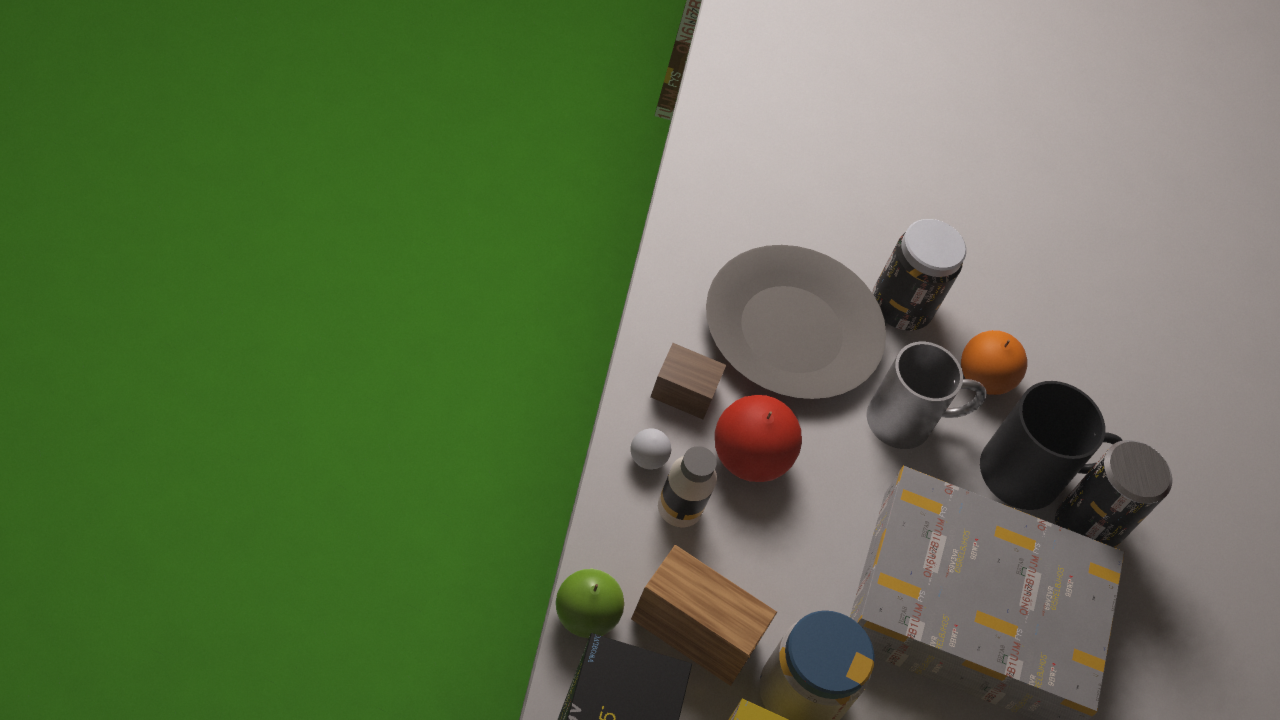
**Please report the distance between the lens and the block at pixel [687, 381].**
The camera is separated from the block at pixel [687, 381] by 149 cm.

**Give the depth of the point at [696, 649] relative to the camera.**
From the lens, the point at [696, 649] is about 136 cm away.

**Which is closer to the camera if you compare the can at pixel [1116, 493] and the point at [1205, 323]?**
Between the can at pixel [1116, 493] and the point at [1205, 323], the one closer to the camera is the can at pixel [1116, 493].

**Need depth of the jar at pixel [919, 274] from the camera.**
The jar at pixel [919, 274] lies at roughly 155 cm from the camera.

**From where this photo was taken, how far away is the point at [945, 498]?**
The z-distance from the camera to the point at [945, 498] is 145 cm.

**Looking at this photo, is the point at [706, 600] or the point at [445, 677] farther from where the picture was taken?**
Comparing the point at [706, 600] with the point at [445, 677], the object at greater depth is the point at [445, 677].

